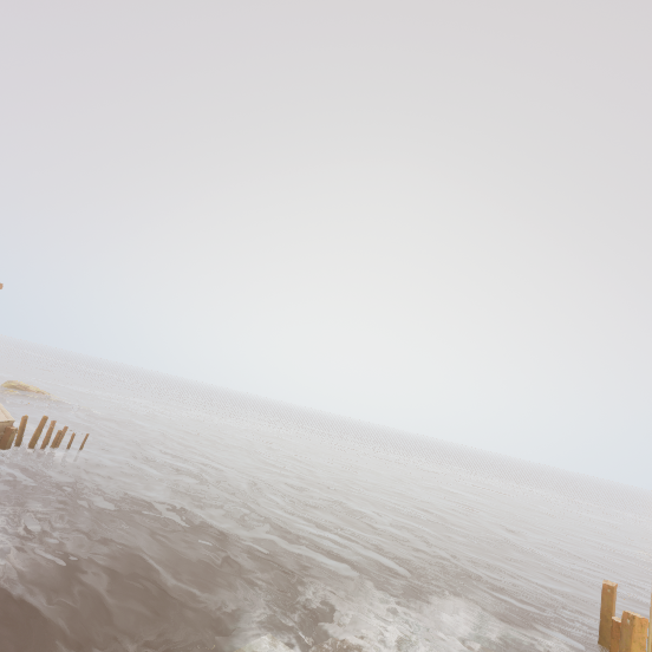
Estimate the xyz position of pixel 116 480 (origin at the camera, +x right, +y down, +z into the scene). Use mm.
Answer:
(-12722, 9484, 22841)

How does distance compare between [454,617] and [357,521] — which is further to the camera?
[357,521]

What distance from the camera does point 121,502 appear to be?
63.7ft

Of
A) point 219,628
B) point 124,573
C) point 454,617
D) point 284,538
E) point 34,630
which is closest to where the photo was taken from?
point 34,630

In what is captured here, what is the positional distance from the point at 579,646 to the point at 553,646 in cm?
157

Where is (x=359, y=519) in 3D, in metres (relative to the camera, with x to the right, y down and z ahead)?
(2.42, 14.11, 27.32)

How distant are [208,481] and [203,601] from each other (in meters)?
16.1

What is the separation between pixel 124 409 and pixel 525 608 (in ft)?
186

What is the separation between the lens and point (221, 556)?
16.0m

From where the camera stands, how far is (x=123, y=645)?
967cm

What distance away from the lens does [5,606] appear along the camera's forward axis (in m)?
9.75

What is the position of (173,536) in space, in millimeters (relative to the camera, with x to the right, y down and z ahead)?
(-6829, 9505, 16818)

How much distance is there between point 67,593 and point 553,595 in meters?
23.6

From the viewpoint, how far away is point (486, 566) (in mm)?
23430

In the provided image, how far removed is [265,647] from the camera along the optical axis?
9.63 metres

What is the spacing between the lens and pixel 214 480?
28.4 metres

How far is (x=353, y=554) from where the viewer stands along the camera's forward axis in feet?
65.7

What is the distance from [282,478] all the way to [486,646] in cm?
2316

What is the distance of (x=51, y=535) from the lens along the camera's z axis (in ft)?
47.0

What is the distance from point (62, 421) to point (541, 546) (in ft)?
150

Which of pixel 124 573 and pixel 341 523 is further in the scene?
pixel 341 523

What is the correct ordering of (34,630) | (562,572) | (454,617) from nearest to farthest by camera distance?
(34,630) → (454,617) → (562,572)
